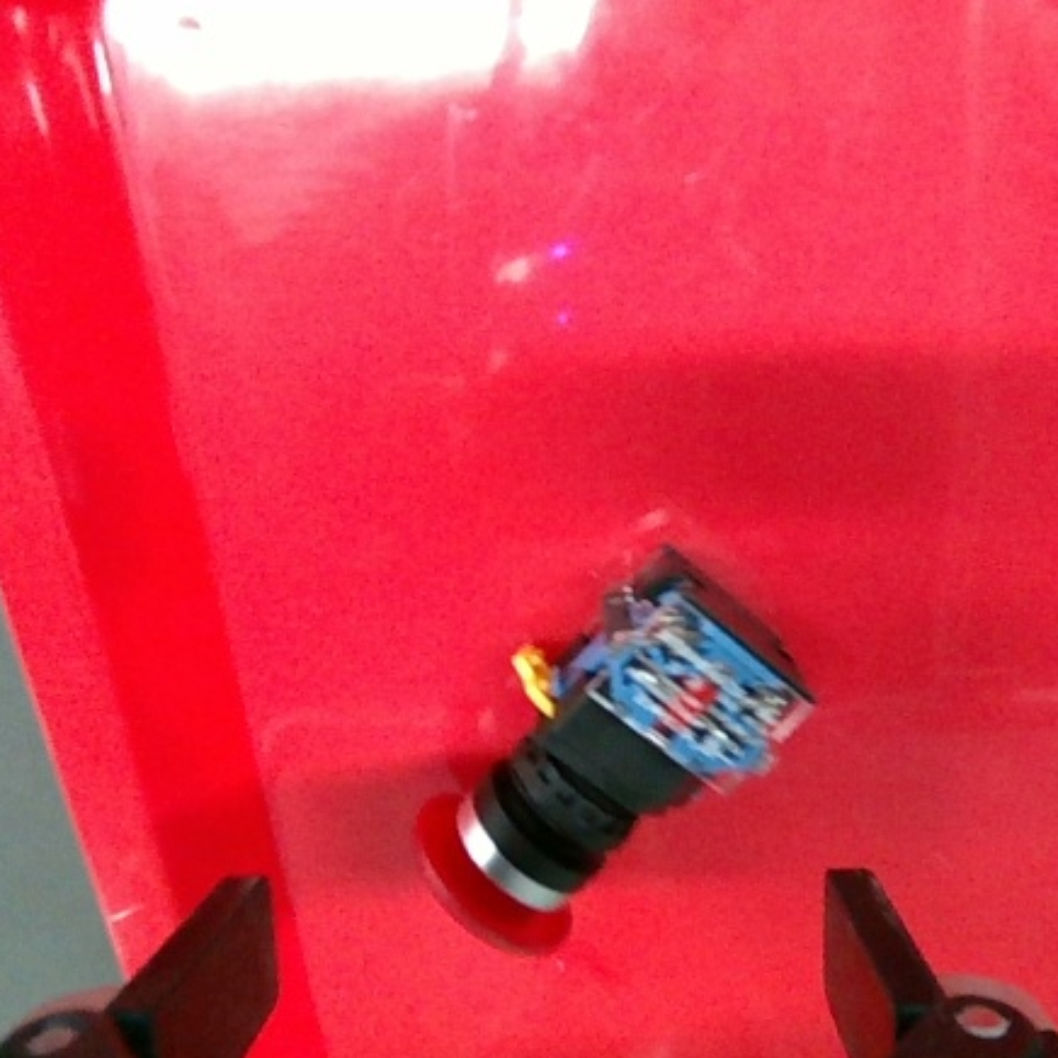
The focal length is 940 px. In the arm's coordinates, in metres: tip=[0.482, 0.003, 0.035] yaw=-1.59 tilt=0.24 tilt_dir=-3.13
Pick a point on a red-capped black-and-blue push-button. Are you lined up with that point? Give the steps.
Red-capped black-and-blue push-button: pixel (641, 714)
Spot straight below the gripper: (555, 894)
Gap right in the picture: about 0.017 m
Gap up in the picture: about 0.037 m
Picture right, in the arm's axes = (cos(yaw), sin(yaw)) = (cos(-1.59), sin(-1.59)) = (-0.019, -1.000)
Picture up, in the arm's axes = (-sin(yaw), cos(yaw)) = (1.000, -0.019)
Move = gap right * picture right + gap up * picture up = 0.017 * (-0.019, -1.000) + 0.037 * (1.000, -0.019) = (0.037, -0.018) m
New position = tip + move = (0.482, 0.003) + (0.037, -0.018) = (0.519, -0.015) m
Length of the move = sqrt(0.037^2 + (-0.018)^2) = 0.041 m
Lined up (within 0.02 m)? 0.041 >= 0.02, so no
